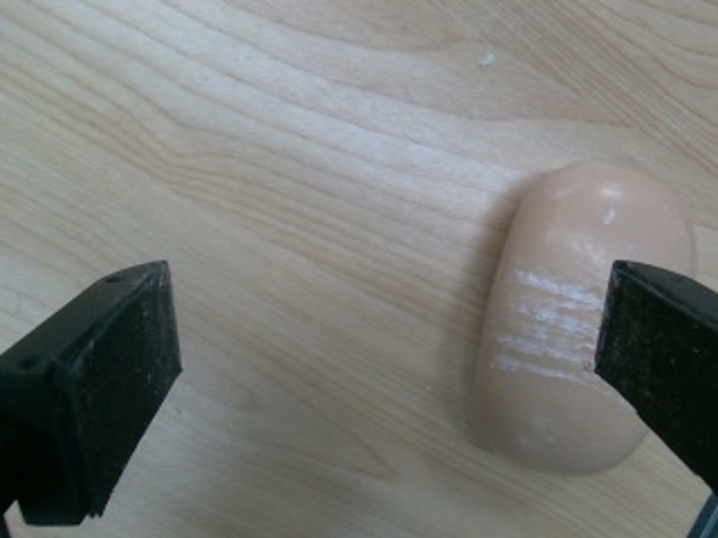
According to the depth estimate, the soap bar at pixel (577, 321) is 0.13 metres from the camera.
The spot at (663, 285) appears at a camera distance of 0.08 metres.
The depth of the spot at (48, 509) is 0.06 metres.
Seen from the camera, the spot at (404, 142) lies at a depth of 0.15 metres.
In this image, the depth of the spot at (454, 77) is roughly 0.15 metres.
